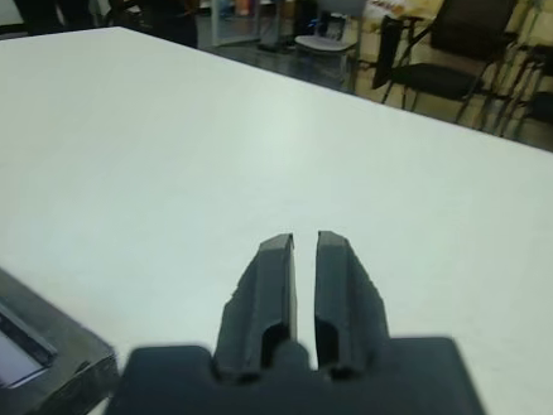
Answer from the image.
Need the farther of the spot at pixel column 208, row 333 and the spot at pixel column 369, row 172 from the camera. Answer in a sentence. Ranking the spot at pixel column 208, row 333 and the spot at pixel column 369, row 172 by depth, the farther comes out as the spot at pixel column 369, row 172.
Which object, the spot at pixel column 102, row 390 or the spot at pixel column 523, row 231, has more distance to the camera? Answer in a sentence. Of the spot at pixel column 102, row 390 and the spot at pixel column 523, row 231, the more distant from the viewpoint is the spot at pixel column 523, row 231.
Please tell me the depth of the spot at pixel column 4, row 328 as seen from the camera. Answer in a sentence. Along the camera's viewing axis, the spot at pixel column 4, row 328 is 7 inches out.
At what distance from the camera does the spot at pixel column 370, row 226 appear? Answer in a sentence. The spot at pixel column 370, row 226 is at a depth of 13 inches.
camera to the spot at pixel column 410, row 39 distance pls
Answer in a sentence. The camera depth at the spot at pixel column 410, row 39 is 91 inches.
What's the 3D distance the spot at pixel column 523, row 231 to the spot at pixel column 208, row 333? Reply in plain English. Straight-line distance, the spot at pixel column 523, row 231 to the spot at pixel column 208, row 333: 12 inches.
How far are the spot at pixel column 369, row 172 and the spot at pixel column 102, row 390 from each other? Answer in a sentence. The distance from the spot at pixel column 369, row 172 to the spot at pixel column 102, row 390 is 13 inches.
